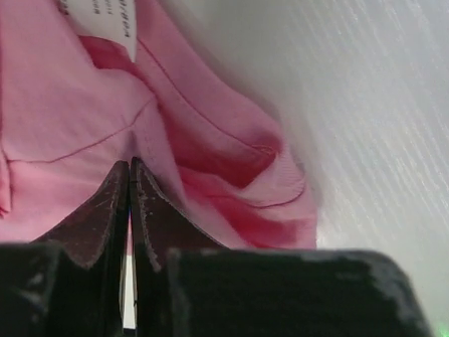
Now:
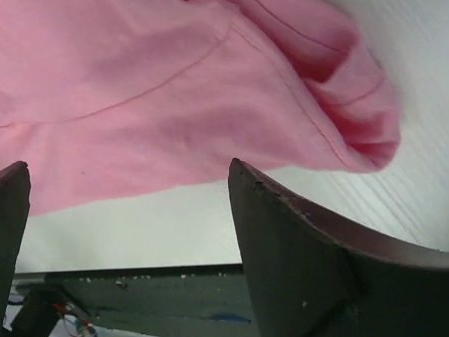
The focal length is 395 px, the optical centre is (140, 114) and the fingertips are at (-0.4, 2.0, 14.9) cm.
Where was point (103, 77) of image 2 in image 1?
[3, 135]
